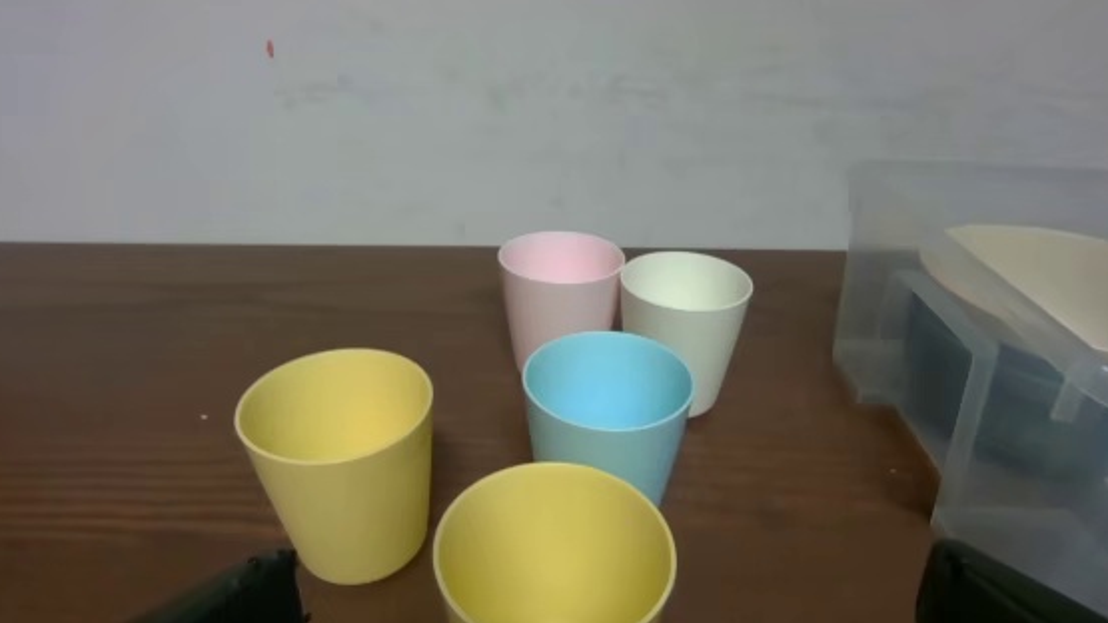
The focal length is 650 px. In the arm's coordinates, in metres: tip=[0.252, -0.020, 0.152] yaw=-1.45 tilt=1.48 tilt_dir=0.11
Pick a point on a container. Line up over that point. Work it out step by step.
Container: pixel (1075, 444)
Where the gripper would land: below the image
Gap right in the image ≈ 0.176 m
Gap up in the image ≈ 0.116 m
Image right, in the arm's axes = (cos(yaw), sin(yaw)) = (cos(-1.45), sin(-1.45)) = (0.121, -0.993)
Image up, in the arm's axes = (-sin(yaw), cos(yaw)) = (0.993, 0.121)
Move = gap right × image right + gap up × image up = 0.176 × (0.121, -0.993) + 0.116 × (0.993, 0.121) = (0.136, -0.161) m
New position = tip + move = (0.252, -0.020) + (0.136, -0.161) = (0.388, -0.181) m
Length of the move = √(0.136² + (-0.161)²) = 0.211 m
Already lined up (within 0.02 m)? 0.211 ≥ 0.02, so no
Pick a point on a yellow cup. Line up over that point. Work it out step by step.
Yellow cup: pixel (334, 424)
Where the gripper would land: below the image
Gap right in the image ≈ -0.111 m
Gap up in the image ≈ 0.169 m
Image right, in the arm's axes = (cos(yaw), sin(yaw)) = (cos(-1.45), sin(-1.45)) = (0.121, -0.993)
Image up, in the arm's axes = (-sin(yaw), cos(yaw)) = (0.993, 0.121)
Move = gap right × image right + gap up × image up = -0.111 × (0.121, -0.993) + 0.169 × (0.993, 0.121) = (0.154, 0.131) m
New position = tip + move = (0.252, -0.020) + (0.154, 0.131) = (0.406, 0.111) m
Length of the move = √(0.154² + 0.131²) = 0.202 m
Already lined up (within 0.02 m)? 0.202 ≥ 0.02, so no
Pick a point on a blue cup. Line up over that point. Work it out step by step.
Blue cup: pixel (607, 384)
Where the gripper would land: below the image
Gap right in the image ≈ 0.012 m
Gap up in the image ≈ 0.202 m
Image right, in the arm's axes = (cos(yaw), sin(yaw)) = (cos(-1.45), sin(-1.45)) = (0.121, -0.993)
Image up, in the arm's axes = (-sin(yaw), cos(yaw)) = (0.993, 0.121)
Move = gap right × image right + gap up × image up = 0.012 × (0.121, -0.993) + 0.202 × (0.993, 0.121) = (0.202, 0.013) m
New position = tip + move = (0.252, -0.020) + (0.202, 0.013) = (0.454, -0.007) m
Length of the move = √(0.202² + 0.013²) = 0.202 m
Already lined up (within 0.02 m)? 0.202 ≥ 0.02, so no
